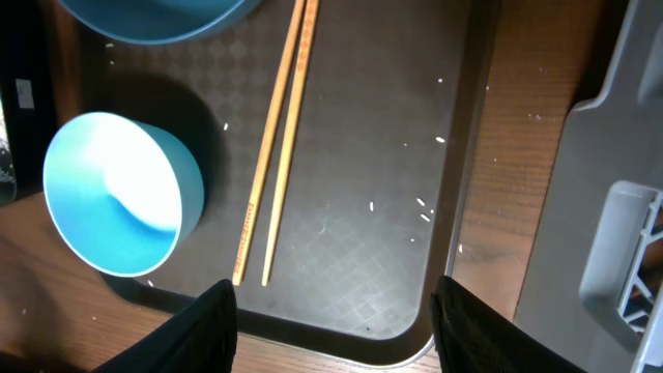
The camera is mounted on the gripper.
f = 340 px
- Estimate how much forward motion is left before the fingertips come level with the light-blue bowl at (x=125, y=193). [mm] Tell me briefly.
- Something like 185 millimetres.
- Relative to the TCP, is the light-blue bowl at (x=125, y=193) off to the right? Return a boolean.
- False
